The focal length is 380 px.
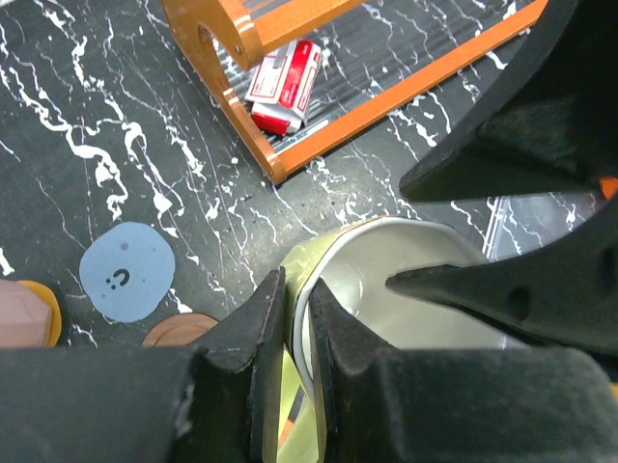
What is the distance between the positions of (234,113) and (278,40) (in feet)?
0.410

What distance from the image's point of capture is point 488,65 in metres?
0.418

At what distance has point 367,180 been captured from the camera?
0.383 meters

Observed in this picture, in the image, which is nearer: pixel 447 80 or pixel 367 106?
pixel 367 106

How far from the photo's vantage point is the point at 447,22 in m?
0.419

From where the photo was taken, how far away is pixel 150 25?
1.251 ft

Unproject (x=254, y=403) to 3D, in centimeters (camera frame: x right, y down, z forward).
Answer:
(-0.8, 3.0, 6.6)

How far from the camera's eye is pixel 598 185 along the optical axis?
136mm

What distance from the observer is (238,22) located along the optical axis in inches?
7.98

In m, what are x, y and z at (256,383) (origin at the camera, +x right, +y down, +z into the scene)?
(-0.008, 0.027, 0.067)

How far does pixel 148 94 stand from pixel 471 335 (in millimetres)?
358

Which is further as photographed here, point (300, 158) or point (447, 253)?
point (300, 158)

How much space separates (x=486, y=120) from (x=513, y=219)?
328mm

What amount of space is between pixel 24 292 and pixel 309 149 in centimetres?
26.3

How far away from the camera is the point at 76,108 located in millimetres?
361

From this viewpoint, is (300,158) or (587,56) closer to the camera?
(587,56)

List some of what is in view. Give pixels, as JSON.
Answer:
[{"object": "pale olive-cream cup", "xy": [362, 290]}]

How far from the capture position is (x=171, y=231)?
35.4 centimetres
